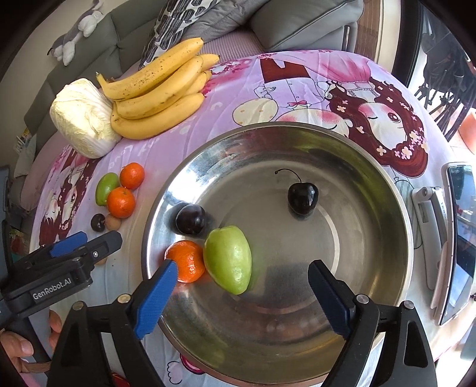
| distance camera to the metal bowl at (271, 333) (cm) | 13 |
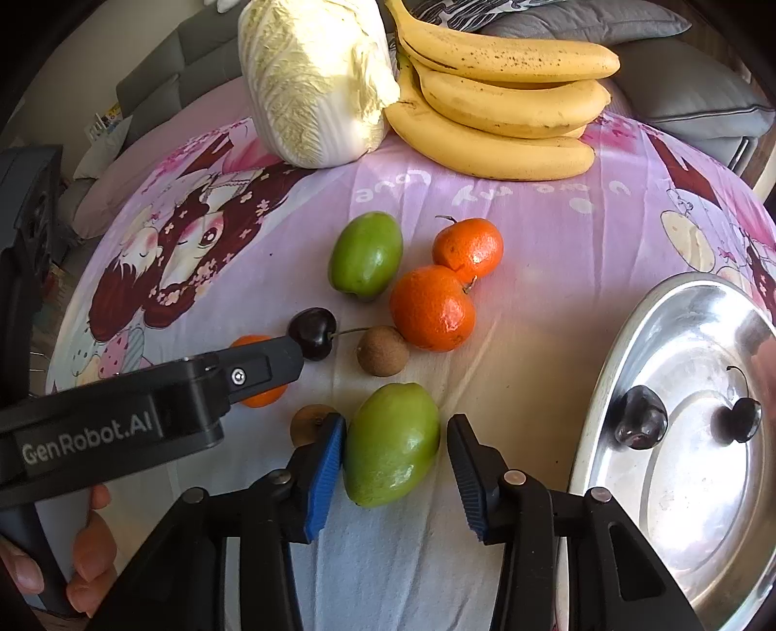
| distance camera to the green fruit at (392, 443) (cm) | 10 |
